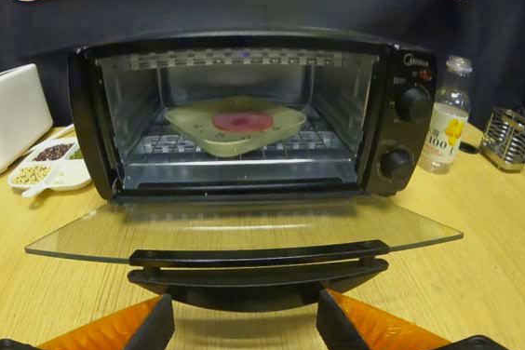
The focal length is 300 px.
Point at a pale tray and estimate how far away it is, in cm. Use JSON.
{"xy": [206, 136], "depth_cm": 30.3}
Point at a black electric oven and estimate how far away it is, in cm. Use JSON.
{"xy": [252, 113], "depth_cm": 35.7}
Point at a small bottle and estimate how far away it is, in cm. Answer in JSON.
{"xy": [448, 117], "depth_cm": 30.7}
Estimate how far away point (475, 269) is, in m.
0.20
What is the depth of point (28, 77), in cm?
39.8
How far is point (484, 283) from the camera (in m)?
0.19
